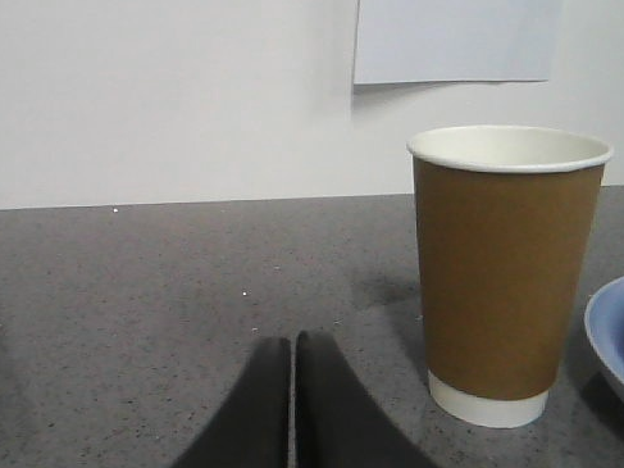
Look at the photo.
Using clock directions with 12 straight ahead, is the cup nearer 9 o'clock or 3 o'clock for someone behind the camera facing the same way?
Answer: 3 o'clock
Would rotating the camera to the left push the cup further from the centre of view?
Answer: yes
